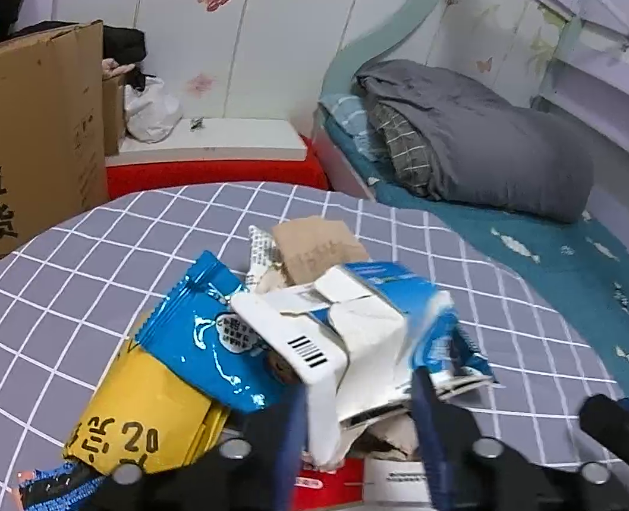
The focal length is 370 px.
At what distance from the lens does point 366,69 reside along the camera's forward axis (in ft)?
4.276

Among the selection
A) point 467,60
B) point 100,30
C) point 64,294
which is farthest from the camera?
point 467,60

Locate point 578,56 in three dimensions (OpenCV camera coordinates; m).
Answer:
(1.280, -1.058, 1.287)

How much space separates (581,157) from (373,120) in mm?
777

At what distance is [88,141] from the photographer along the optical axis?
2.475 ft

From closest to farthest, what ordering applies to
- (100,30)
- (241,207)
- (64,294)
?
1. (64,294)
2. (241,207)
3. (100,30)

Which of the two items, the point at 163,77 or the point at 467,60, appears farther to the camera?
the point at 467,60

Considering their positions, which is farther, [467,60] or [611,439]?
[467,60]

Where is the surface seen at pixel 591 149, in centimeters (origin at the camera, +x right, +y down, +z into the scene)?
(129.3, -54.9, 132.3)

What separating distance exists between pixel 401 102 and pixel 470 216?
1.383 feet

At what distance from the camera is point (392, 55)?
52.48 inches

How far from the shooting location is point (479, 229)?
955 millimetres

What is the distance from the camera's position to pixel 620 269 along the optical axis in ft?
3.332

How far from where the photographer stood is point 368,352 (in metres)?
0.131

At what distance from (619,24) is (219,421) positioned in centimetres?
205.7

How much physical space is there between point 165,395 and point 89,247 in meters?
0.171

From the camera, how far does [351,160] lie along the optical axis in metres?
1.184

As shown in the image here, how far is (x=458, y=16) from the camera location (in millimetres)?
1250

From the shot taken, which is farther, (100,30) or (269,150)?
(269,150)

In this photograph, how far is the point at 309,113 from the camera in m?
1.452

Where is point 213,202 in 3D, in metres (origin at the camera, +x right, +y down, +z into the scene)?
(-0.090, -0.047, 0.315)

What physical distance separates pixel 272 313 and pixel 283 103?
1418 millimetres

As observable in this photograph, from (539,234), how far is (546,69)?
1.129 m
